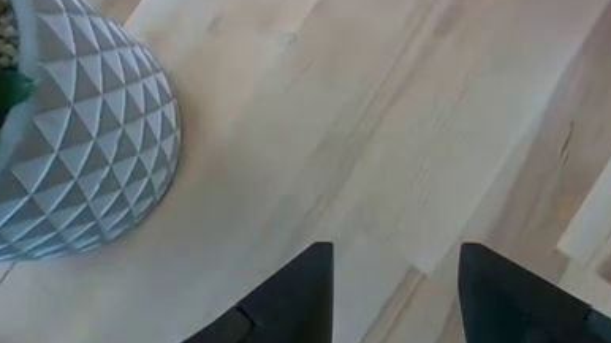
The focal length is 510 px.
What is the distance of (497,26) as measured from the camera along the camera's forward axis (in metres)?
0.270

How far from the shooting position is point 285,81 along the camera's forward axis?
28.8 centimetres

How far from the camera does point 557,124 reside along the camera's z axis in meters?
0.258

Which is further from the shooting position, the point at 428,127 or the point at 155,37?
the point at 155,37

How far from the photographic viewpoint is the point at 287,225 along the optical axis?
27.7 cm

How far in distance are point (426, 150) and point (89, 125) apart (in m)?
0.160

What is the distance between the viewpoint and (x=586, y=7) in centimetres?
26.2

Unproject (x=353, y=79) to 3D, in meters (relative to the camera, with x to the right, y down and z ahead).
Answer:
(0.027, -0.050, 0.281)

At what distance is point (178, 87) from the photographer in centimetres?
29.9

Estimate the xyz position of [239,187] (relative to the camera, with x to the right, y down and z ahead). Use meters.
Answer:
(-0.035, 0.009, 0.285)

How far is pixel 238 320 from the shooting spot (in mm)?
72

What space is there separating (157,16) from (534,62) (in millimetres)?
214

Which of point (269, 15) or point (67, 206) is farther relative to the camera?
point (269, 15)

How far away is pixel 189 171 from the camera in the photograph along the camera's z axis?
29.1 centimetres

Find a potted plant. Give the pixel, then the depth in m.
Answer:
(40,128), 0.180 m

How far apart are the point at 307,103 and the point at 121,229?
11.8cm

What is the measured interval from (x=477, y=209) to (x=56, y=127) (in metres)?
0.193

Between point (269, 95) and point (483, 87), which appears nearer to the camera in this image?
point (483, 87)
